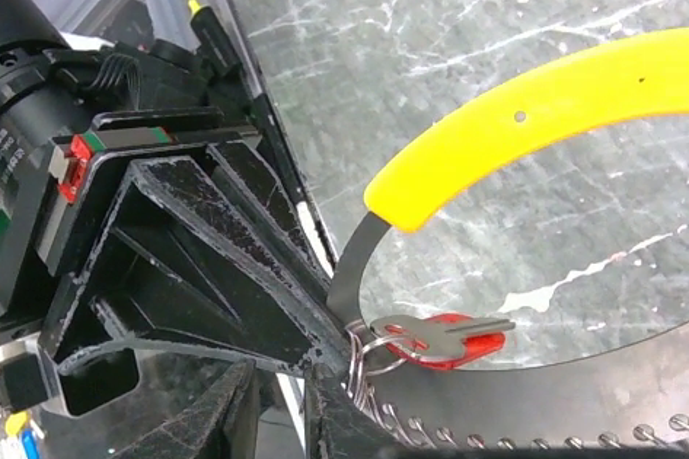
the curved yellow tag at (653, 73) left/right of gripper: Right
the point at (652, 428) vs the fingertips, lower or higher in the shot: Lower
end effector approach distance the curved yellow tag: 1.1 in
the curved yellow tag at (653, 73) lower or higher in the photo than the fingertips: Higher
